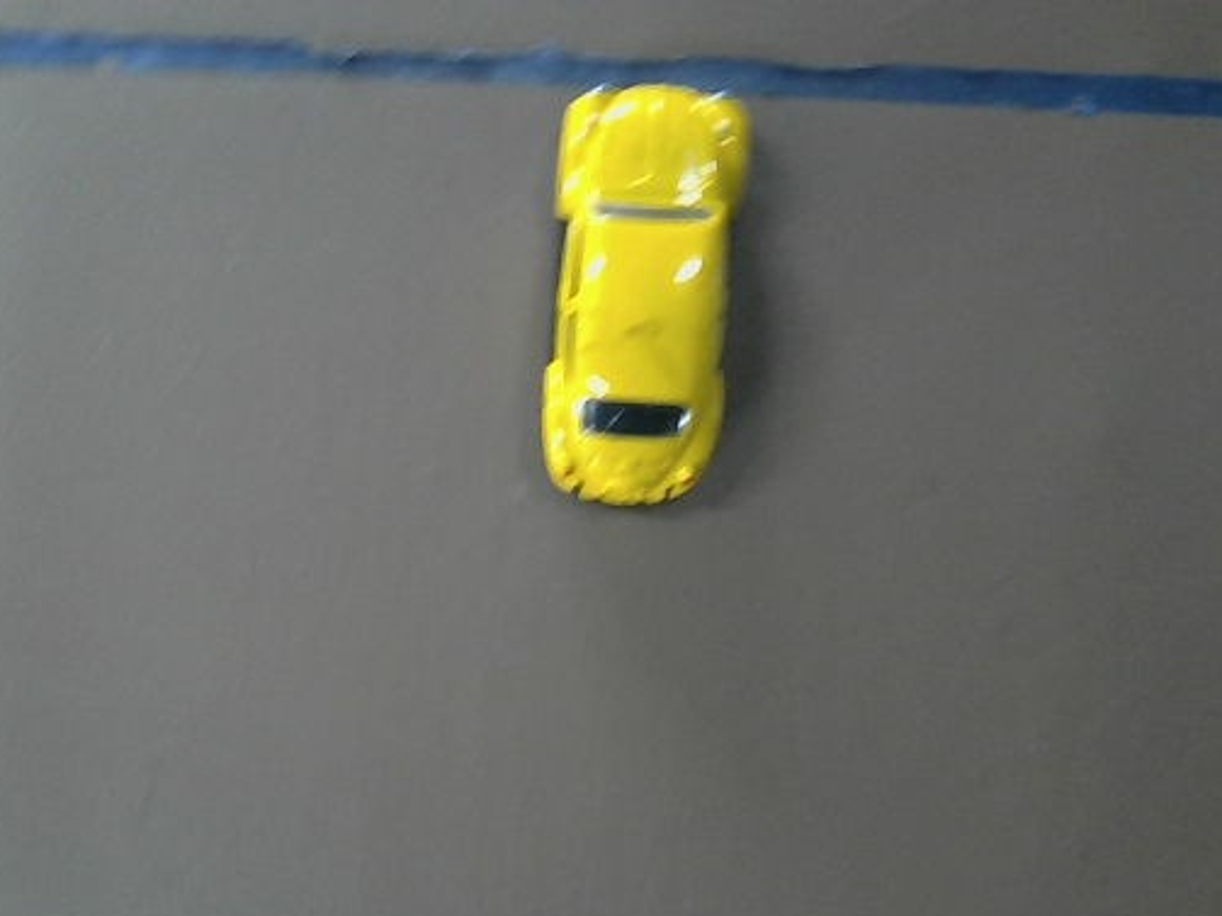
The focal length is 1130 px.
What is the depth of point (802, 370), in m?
0.314
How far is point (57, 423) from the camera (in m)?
0.330
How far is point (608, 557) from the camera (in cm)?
32.2
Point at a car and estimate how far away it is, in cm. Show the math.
Location: (652, 156)
Edges: (630, 503), (658, 86)
Size in the image = sqrt((658 - 630)**2 + (503 - 86)**2) = 418 px
Actual size ~ 10.8 cm
Distance from the camera = focal length * actual size / size in the image = 1130 * 10.8 / 418 = 29.2 cm
